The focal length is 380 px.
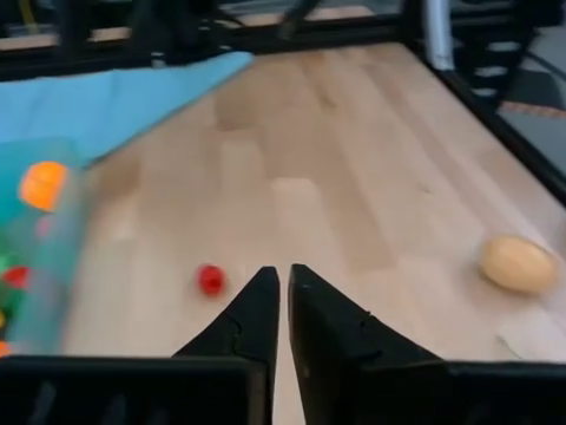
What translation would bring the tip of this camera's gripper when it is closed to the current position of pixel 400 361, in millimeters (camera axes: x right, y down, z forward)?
(18, 2, -51)

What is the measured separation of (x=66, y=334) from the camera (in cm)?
28.2

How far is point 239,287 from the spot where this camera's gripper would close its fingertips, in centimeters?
21.9

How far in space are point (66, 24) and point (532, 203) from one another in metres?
0.483

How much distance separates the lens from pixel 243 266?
336 millimetres

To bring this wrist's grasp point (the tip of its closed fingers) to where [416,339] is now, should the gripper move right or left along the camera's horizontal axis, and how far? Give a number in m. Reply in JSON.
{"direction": "right", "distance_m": 0.100}

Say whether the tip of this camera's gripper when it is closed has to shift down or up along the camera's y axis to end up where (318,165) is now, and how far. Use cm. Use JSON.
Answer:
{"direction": "up", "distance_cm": 7.2}

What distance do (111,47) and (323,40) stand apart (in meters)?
0.351

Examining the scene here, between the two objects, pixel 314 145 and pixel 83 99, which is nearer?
pixel 314 145

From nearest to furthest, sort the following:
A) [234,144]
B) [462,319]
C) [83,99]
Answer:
[462,319] → [234,144] → [83,99]

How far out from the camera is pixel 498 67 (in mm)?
733

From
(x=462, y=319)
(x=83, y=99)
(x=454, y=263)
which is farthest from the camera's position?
(x=83, y=99)

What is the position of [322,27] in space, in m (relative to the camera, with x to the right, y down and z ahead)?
(0.065, -0.314, 0.659)

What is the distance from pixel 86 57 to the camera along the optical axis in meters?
0.585

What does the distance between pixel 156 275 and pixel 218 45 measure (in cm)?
41.8

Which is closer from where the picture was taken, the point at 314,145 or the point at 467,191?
the point at 467,191

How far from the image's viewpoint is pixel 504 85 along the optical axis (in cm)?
76.3

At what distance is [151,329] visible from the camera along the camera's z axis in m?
0.289

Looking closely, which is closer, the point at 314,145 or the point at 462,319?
the point at 462,319

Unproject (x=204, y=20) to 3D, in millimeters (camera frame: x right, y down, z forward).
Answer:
(-127, -307, 603)

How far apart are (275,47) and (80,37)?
13.45 inches

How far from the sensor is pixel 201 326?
29.3 cm

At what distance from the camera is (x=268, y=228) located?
0.368m

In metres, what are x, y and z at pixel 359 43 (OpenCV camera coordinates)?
(0.125, -0.284, 0.654)

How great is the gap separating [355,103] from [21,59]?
1.757 feet

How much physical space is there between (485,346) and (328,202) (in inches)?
7.15

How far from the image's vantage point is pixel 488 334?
11.87 inches
